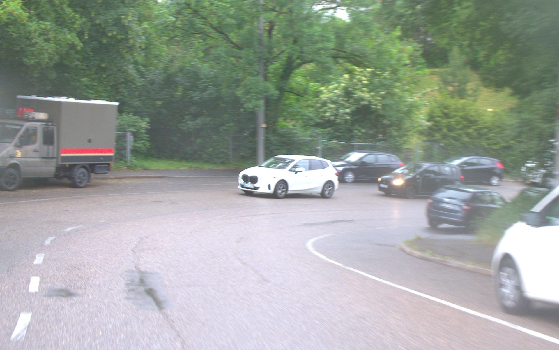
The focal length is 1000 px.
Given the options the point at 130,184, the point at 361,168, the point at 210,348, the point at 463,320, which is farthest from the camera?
the point at 361,168

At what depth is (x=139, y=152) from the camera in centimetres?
4383

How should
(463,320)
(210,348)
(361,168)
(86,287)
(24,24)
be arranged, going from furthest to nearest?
1. (361,168)
2. (24,24)
3. (86,287)
4. (463,320)
5. (210,348)

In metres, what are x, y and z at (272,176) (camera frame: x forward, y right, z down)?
(36.92, -0.20, 0.17)

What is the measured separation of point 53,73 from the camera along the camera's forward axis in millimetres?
35992

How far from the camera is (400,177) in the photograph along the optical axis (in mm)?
42435

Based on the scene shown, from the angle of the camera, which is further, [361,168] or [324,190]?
[361,168]

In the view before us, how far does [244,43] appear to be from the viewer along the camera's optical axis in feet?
162

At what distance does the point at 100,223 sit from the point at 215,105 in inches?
1206

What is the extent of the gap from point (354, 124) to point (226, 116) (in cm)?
804

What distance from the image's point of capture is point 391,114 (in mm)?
53561

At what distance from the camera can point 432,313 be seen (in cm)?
1000

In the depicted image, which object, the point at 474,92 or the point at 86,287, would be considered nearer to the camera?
the point at 86,287

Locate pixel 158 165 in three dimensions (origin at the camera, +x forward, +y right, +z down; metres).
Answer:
(43.82, -5.24, -0.26)

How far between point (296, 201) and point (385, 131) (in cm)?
2129

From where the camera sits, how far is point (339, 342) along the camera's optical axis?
8354 mm

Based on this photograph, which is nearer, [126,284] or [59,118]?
[126,284]

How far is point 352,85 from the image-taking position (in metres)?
54.2

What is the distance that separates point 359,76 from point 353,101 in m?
1.36

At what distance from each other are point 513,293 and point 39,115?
26295 millimetres

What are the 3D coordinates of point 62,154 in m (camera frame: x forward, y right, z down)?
(33.39, -7.19, -0.56)

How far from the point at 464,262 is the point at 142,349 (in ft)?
30.5

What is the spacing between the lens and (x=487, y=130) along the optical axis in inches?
2167
